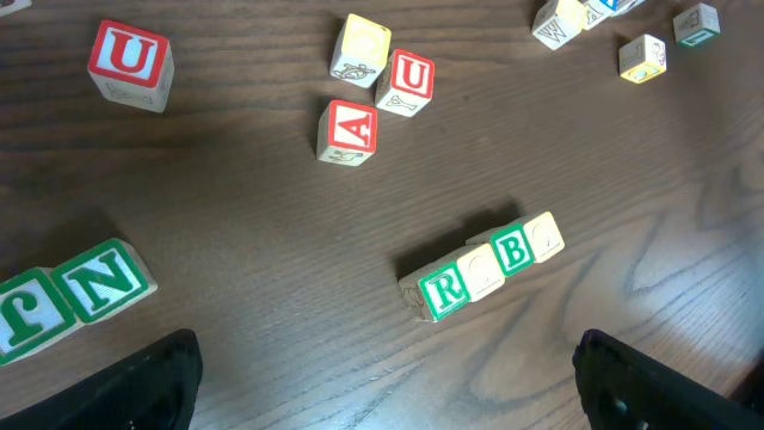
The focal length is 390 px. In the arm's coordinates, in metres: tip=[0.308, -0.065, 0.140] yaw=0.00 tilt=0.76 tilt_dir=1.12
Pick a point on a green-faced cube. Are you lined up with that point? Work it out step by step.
Green-faced cube: at (104, 280)
Where the gripper would land if lowered vertically: (285, 321)
Error right in the image ~ -0.087 m
Error up in the image ~ 0.021 m
Image right, in the arm's axes = (cos(yaw), sin(yaw)) = (cos(0.00), sin(0.00)) = (1.000, 0.000)
Image up, in the arm's axes = (-sin(yaw), cos(yaw)) = (0.000, 1.000)
Move = error right * image right + error up * image up = -0.087 * (1.000, 0.000) + 0.021 * (0.000, 1.000) = (-0.087, 0.021) m
Goal = tip + move = (0.308, -0.065) + (-0.087, 0.021) = (0.221, -0.044) m
Length of the move = sqrt((-0.087)**2 + 0.021**2) = 0.089 m
Lined up (within 0.02 m)? 0.089 >= 0.02, so no
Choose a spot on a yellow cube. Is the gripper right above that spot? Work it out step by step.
Yellow cube: at (642, 54)
Where the gripper would land if lowered vertically: (285, 321)
Error right in the image ~ 0.315 m
Error up in the image ~ 0.244 m
Image right, in the arm's axes = (cos(yaw), sin(yaw)) = (cos(0.00), sin(0.00)) = (1.000, 0.000)
Image up, in the arm's axes = (-sin(yaw), cos(yaw)) = (0.000, 1.000)
Move = error right * image right + error up * image up = 0.315 * (1.000, 0.000) + 0.244 * (0.000, 1.000) = (0.315, 0.244) m
Goal = tip + move = (0.308, -0.065) + (0.315, 0.244) = (0.623, 0.179) m
Length of the move = sqrt(0.315**2 + 0.244**2) = 0.398 m
Lined up (within 0.02 m)? 0.398 >= 0.02, so no
